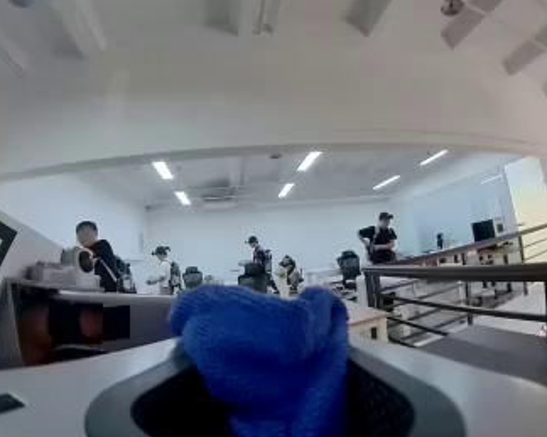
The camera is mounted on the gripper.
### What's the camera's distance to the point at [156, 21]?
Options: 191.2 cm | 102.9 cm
191.2 cm

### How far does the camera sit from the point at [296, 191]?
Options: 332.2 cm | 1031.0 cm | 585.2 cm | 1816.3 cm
585.2 cm

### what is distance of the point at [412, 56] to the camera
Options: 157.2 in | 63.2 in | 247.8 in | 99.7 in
99.7 in

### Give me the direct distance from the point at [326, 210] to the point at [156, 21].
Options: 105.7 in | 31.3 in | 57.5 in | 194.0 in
194.0 in

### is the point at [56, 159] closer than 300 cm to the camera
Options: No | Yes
Yes

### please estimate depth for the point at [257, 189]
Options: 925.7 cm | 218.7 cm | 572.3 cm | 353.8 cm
572.3 cm

